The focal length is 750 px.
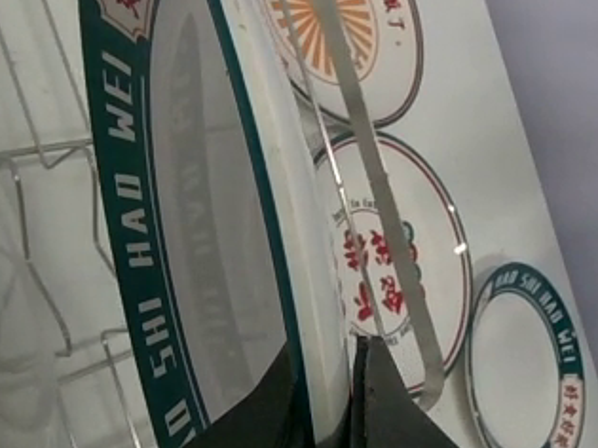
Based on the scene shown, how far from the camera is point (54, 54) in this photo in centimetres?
41.0

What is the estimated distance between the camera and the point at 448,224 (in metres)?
0.611

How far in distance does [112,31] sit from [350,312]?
0.346 meters

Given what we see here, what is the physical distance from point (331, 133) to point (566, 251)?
393 mm

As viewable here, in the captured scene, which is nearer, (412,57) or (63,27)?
(63,27)

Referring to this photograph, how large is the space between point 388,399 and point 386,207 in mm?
313

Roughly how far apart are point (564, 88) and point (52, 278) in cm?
58.8

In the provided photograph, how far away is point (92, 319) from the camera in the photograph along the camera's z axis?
39.3 centimetres

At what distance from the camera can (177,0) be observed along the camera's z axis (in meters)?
0.179

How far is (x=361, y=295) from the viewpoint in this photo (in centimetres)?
53.6

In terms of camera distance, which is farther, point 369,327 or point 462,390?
point 462,390

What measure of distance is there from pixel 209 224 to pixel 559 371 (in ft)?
1.951

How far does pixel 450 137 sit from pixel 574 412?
0.292 meters

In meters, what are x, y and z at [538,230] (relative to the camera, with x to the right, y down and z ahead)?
(0.246, 0.007, 0.744)

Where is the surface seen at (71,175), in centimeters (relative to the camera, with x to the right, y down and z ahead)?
(-11.8, -2.5, 40.3)

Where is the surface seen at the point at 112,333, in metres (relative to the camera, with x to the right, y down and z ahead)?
(-0.096, 0.057, 0.395)

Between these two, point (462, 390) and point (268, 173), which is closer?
point (268, 173)

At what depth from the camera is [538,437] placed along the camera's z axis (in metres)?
0.652

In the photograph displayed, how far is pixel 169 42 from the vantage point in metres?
0.190

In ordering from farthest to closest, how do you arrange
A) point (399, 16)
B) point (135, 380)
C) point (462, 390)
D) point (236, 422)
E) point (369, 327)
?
point (399, 16) → point (462, 390) → point (369, 327) → point (135, 380) → point (236, 422)

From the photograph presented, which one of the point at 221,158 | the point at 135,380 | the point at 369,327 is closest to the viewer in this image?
the point at 221,158

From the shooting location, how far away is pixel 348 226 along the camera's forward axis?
53.4cm

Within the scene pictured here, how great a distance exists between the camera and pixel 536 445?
0.650 meters
